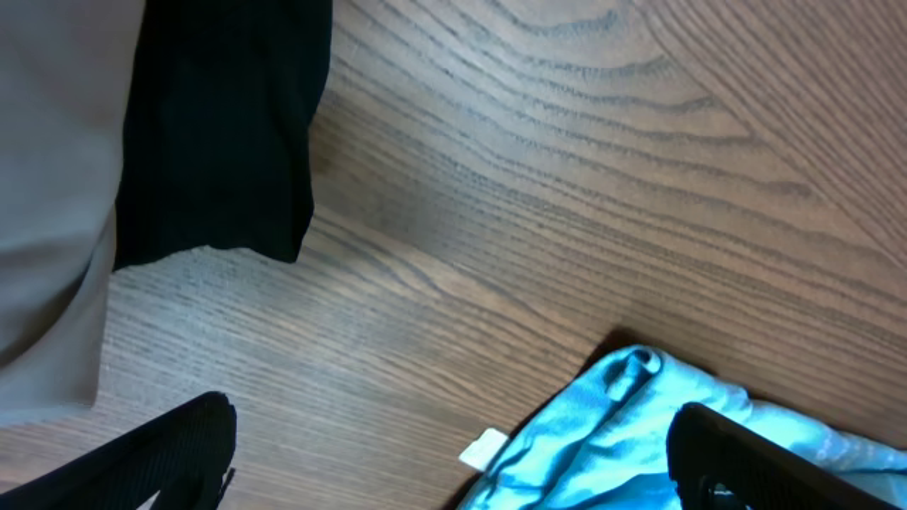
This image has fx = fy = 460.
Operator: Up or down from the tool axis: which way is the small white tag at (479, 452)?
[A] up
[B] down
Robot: [B] down
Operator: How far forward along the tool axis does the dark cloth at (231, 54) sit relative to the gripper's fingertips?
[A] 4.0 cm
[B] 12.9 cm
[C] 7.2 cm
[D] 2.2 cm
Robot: [A] 4.0 cm
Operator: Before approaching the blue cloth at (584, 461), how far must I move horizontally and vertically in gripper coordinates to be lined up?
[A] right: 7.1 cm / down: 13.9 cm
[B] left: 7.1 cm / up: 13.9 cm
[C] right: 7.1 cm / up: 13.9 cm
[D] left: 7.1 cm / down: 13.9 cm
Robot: [A] right: 7.1 cm / down: 13.9 cm
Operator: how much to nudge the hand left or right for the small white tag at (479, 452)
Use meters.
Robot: Right: 0.014 m.
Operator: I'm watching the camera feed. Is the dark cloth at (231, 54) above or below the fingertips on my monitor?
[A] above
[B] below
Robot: [A] above
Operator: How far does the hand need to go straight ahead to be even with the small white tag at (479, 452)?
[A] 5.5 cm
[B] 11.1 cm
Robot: [B] 11.1 cm
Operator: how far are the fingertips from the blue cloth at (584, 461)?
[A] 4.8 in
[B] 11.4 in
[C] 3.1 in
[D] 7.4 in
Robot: [D] 7.4 in
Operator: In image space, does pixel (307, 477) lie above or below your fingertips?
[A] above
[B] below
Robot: [B] below
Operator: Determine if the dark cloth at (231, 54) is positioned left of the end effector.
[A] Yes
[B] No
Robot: [A] Yes
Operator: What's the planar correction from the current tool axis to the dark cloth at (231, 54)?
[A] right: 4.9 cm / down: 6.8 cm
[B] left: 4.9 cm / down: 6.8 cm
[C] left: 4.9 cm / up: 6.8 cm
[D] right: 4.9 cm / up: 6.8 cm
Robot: [C] left: 4.9 cm / up: 6.8 cm
